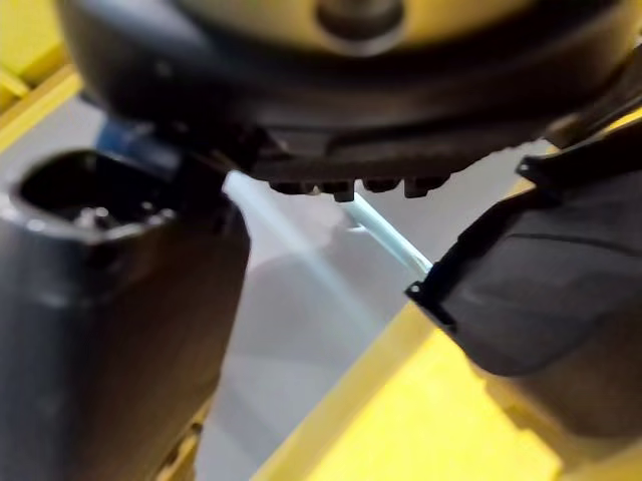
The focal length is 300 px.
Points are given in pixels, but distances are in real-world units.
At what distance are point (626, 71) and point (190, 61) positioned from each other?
7.4 cm

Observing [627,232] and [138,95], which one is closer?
[138,95]

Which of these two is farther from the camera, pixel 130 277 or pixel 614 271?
pixel 614 271

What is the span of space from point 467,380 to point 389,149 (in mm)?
168

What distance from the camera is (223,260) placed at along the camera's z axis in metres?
0.06

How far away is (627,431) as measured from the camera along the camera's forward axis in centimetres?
9.5

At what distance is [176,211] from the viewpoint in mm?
49

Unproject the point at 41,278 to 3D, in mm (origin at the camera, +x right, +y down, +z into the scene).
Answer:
(-36, 3, 37)

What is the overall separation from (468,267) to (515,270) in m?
0.05

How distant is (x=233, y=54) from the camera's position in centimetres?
4.4

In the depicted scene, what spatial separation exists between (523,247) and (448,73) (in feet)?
0.51

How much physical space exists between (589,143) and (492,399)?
142 mm

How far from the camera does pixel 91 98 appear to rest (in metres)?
0.05

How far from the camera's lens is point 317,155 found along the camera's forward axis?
0.204ft

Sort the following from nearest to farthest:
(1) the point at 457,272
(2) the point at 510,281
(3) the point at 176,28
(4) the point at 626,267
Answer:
(3) the point at 176,28, (4) the point at 626,267, (2) the point at 510,281, (1) the point at 457,272

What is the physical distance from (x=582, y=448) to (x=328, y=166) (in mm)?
128

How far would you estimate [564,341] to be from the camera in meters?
0.11

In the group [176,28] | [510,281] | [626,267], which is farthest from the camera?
[510,281]

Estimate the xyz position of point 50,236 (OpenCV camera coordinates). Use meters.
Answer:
(-0.033, -0.002, 0.036)

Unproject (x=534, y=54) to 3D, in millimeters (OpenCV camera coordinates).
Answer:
(31, -30, 46)

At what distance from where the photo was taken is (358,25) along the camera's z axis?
0.04 meters

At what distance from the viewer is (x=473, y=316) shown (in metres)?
0.16
